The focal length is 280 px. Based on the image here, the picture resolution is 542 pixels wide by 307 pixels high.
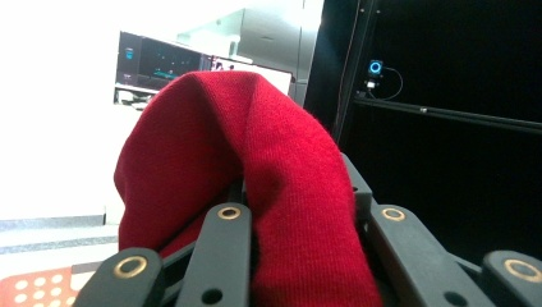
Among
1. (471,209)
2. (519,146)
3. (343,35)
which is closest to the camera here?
(519,146)

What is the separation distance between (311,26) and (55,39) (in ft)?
4.820

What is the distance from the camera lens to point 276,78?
2188 mm

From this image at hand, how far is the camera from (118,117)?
5.680 ft

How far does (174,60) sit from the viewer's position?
1.852m

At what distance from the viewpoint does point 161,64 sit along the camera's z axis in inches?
70.87

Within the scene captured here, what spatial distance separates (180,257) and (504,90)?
1472mm

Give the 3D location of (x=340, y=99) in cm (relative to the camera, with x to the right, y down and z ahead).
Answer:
(44.7, -35.0, 177.9)

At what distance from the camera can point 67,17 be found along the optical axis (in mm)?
1462

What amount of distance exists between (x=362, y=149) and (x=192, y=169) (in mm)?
1707

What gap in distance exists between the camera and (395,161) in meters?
1.521

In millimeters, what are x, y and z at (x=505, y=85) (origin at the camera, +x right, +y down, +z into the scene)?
(962, -282, 1128)

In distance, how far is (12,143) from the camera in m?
1.479

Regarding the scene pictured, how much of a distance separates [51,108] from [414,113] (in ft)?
6.438

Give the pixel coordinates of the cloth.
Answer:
(269, 192)

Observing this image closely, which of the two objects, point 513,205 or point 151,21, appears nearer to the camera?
point 513,205

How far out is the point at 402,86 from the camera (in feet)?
4.987
